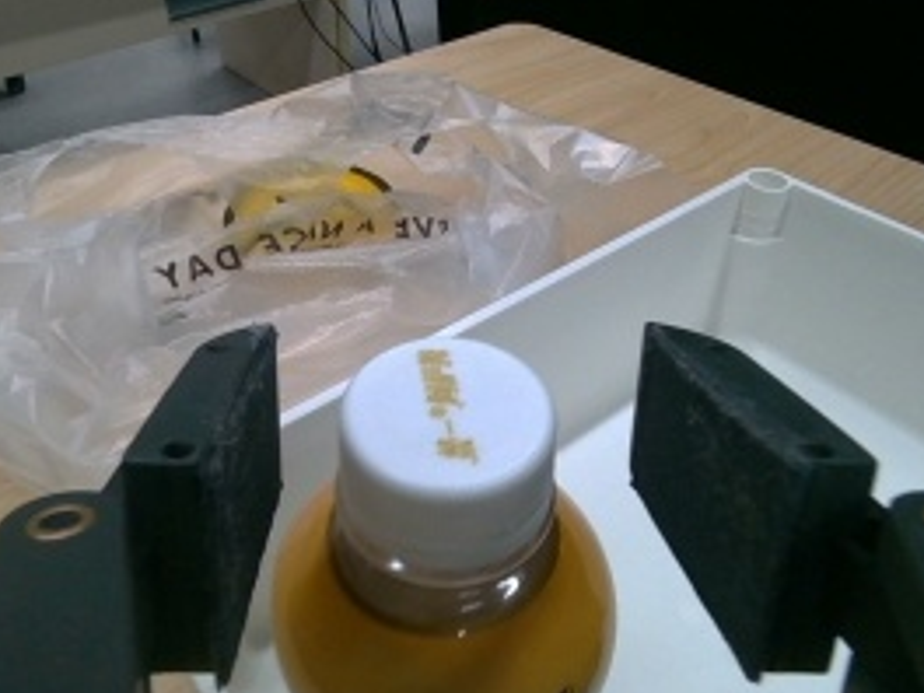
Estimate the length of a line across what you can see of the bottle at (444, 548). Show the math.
True size ≈ 4.5 cm
Edge pixels: (280, 552), (598, 545)
Size in pixels = sqrt((598 - 280)^2 + (552 - 545)^2) = 318 px
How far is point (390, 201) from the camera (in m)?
0.410
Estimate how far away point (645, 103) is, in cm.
56.1
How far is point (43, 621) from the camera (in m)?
0.054
